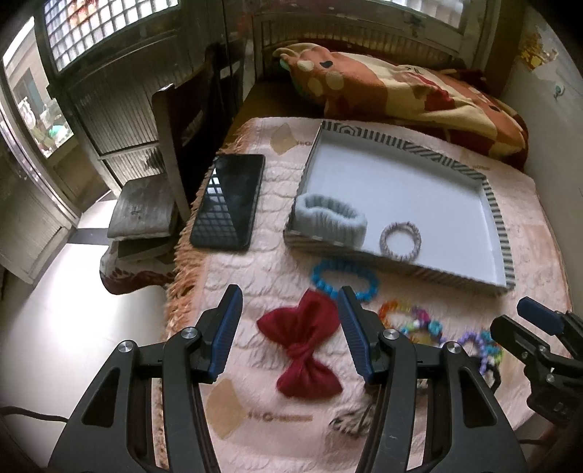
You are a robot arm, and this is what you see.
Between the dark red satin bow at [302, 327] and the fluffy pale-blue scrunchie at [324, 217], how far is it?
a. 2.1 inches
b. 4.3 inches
b.
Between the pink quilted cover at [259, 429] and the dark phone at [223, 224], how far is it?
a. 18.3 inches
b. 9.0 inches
b.
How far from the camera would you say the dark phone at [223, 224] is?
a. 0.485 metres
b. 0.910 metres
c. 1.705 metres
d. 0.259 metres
d.
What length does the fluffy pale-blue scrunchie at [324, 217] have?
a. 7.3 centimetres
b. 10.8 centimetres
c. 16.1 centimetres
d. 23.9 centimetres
a.
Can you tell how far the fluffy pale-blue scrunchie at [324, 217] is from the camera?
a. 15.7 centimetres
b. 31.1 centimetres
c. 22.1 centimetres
c.
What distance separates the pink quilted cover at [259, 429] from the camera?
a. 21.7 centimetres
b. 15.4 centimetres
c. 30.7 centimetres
b.
